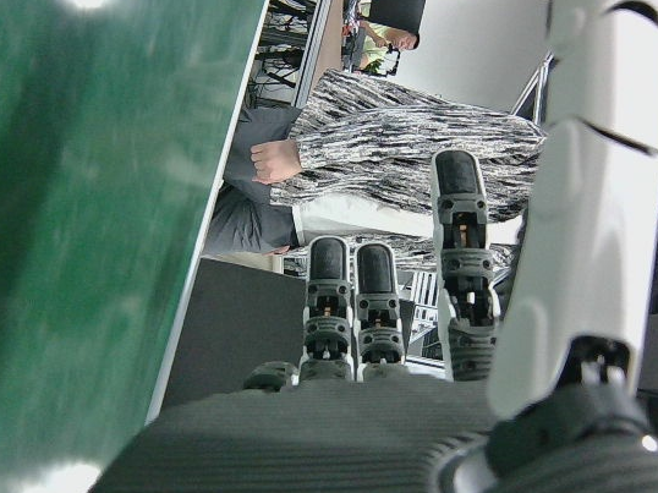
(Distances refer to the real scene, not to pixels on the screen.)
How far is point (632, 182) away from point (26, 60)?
0.093 m

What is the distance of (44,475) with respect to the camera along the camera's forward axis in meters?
0.145

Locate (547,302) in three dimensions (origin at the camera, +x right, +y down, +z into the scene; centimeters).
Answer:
(2.8, 0.7, 7.3)

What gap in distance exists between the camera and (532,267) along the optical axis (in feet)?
0.249

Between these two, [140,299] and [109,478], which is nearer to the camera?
[109,478]

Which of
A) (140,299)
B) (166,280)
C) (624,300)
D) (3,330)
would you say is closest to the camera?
(624,300)

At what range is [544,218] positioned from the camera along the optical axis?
0.076 metres

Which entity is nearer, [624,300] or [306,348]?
[624,300]

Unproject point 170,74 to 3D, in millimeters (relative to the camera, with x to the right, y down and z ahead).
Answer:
(-47, -51, 168)

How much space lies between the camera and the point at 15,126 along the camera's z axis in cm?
9.4

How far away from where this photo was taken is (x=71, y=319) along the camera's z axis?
5.48 inches

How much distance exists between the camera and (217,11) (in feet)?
0.675

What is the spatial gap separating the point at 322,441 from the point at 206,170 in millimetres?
201

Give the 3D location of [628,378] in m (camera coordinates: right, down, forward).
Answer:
(0.037, 0.016, 0.069)

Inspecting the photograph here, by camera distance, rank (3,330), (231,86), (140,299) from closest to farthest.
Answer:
1. (3,330)
2. (140,299)
3. (231,86)

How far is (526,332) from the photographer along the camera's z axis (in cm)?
7.5

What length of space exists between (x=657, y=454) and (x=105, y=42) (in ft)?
0.399

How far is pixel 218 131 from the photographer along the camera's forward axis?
0.883 feet

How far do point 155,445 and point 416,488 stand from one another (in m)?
0.036

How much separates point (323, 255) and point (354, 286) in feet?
0.061

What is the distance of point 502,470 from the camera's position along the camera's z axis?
7.3 cm

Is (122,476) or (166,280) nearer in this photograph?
(122,476)

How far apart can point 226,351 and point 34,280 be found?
17.39 inches
